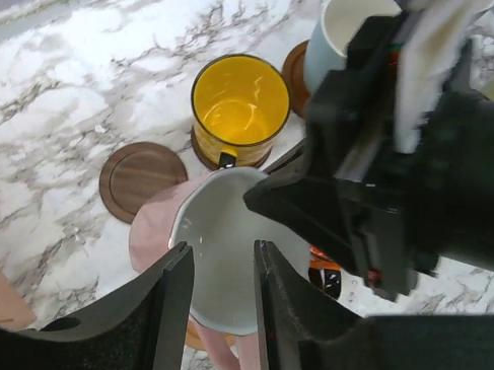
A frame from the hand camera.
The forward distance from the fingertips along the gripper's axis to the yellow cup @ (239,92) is 0.272 m.
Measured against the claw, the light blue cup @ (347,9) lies right.
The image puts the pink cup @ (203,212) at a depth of 0.220 m.
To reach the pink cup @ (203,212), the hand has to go left.
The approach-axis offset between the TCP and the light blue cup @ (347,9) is 0.308 m.
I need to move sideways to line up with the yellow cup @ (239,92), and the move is 0.007 m right.
